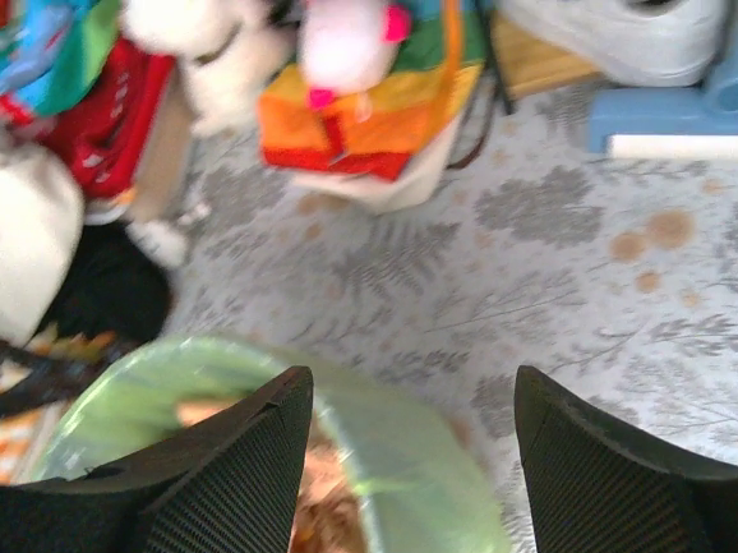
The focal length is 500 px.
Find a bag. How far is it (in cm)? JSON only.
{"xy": [427, 88], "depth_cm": 52.7}
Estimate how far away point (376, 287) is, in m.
0.562
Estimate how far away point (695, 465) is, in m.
0.074
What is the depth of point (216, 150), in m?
0.695
